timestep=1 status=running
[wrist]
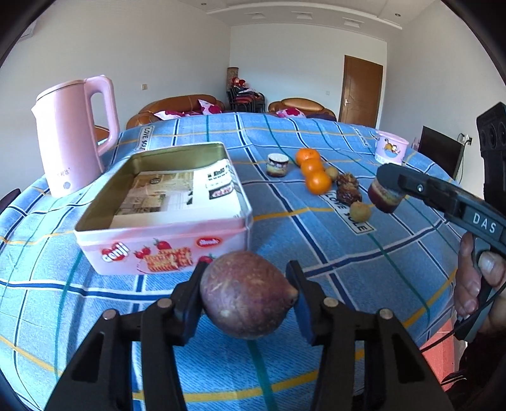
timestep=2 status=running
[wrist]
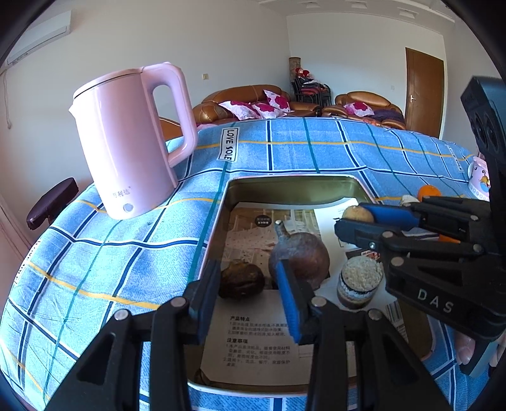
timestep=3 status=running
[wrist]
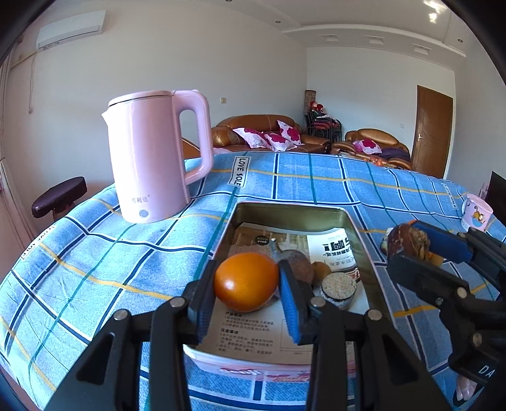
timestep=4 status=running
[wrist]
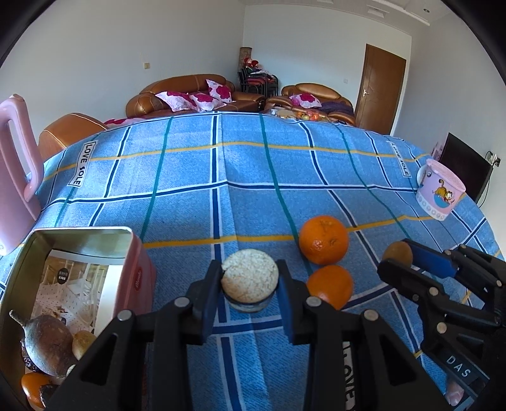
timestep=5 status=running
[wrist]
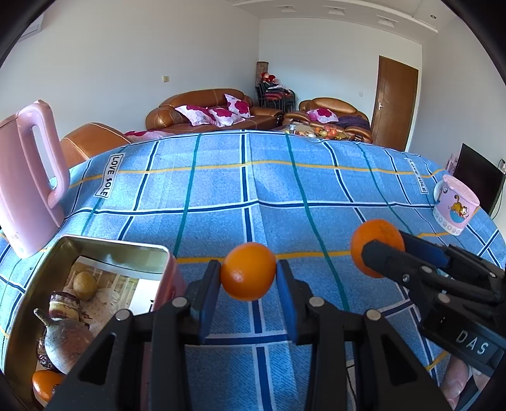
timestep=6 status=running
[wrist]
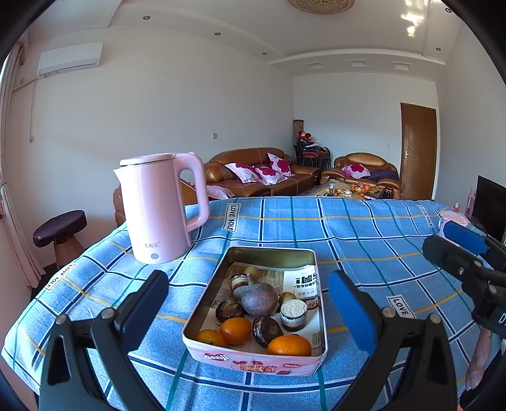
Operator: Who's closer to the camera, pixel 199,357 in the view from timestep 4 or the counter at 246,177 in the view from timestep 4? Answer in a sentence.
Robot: In the depth comparison of pixel 199,357 in the view from timestep 4 and the counter at 246,177 in the view from timestep 4, the closer one is pixel 199,357 in the view from timestep 4.
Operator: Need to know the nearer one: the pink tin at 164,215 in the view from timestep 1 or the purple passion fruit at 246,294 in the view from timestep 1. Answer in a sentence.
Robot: Between the pink tin at 164,215 in the view from timestep 1 and the purple passion fruit at 246,294 in the view from timestep 1, the one more in the foreground is the purple passion fruit.
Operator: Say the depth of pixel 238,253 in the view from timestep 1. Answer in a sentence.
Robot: Relative to the camera, pixel 238,253 in the view from timestep 1 sits at a depth of 0.09 metres.
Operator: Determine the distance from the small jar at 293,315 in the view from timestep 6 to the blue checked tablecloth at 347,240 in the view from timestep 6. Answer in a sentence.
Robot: The distance of the small jar at 293,315 in the view from timestep 6 from the blue checked tablecloth at 347,240 in the view from timestep 6 is about 0.27 metres.
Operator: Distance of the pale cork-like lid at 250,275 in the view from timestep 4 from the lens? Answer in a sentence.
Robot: The scene depth at the pale cork-like lid at 250,275 in the view from timestep 4 is 0.10 metres.
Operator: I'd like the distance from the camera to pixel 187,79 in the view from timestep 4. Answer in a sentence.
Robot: The estimated depth of pixel 187,79 in the view from timestep 4 from the camera is 2.22 metres.
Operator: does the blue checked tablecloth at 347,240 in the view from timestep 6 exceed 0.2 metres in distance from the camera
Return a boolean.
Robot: true
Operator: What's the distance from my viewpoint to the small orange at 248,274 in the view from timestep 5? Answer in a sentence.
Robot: Seen from the camera, the small orange at 248,274 in the view from timestep 5 lies at a depth of 0.10 metres.
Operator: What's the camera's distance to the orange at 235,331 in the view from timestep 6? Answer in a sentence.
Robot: The orange at 235,331 in the view from timestep 6 sits 0.18 metres from the camera.
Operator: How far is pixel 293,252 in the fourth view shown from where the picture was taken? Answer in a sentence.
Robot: Pixel 293,252 in the fourth view shown has a depth from the camera of 0.17 metres.
